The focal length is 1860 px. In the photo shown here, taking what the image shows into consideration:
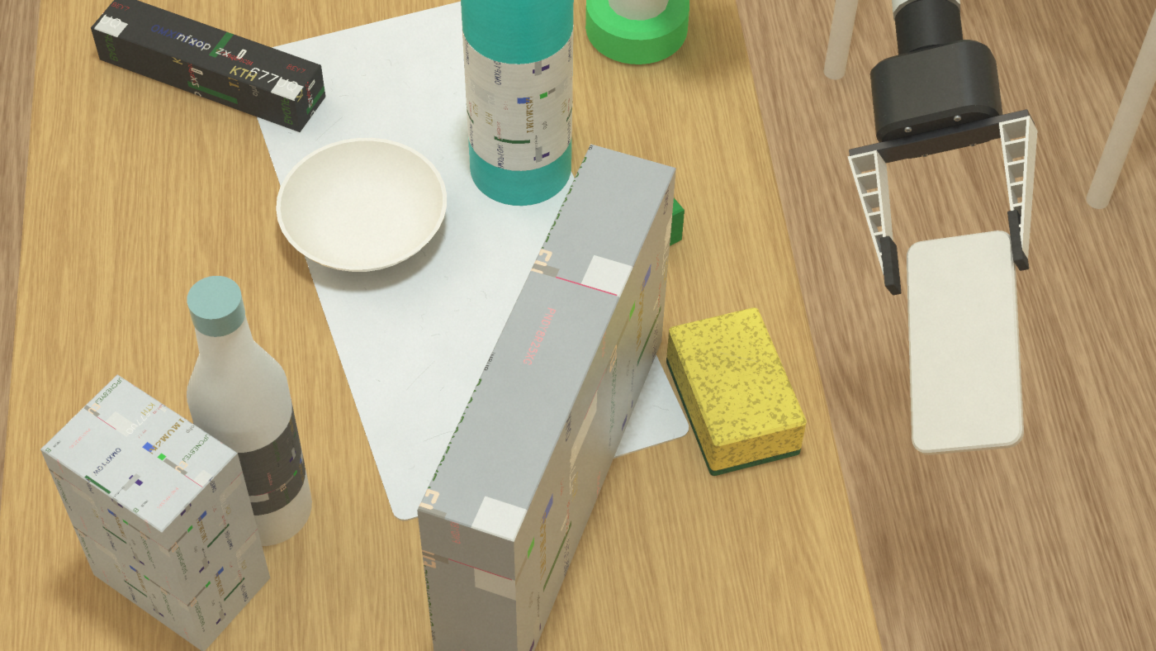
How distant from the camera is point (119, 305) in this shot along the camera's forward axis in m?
1.31

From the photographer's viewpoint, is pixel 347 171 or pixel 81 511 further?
pixel 347 171

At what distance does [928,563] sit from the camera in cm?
202.7

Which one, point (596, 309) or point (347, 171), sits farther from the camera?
point (347, 171)

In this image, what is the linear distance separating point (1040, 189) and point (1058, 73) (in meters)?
0.21

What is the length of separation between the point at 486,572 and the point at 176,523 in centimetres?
17.7

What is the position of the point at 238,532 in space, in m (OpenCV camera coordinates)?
(-0.204, 0.124, 1.116)

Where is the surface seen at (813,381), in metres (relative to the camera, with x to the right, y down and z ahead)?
(0.163, 0.038, 1.282)

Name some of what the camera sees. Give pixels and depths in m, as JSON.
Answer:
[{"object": "phone", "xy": [964, 344], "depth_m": 1.208}, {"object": "sponge", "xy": [735, 392], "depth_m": 1.228}]

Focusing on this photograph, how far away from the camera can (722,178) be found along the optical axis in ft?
4.55

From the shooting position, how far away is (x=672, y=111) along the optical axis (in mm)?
1426

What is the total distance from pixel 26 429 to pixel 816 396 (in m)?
0.54

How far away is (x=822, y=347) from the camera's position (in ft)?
7.19

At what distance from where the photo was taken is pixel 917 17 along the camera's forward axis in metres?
1.28

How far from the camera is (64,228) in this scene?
1.35 m

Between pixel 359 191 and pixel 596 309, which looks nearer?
pixel 596 309

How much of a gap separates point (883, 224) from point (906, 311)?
0.99 metres

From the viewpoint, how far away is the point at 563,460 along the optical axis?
1065 millimetres
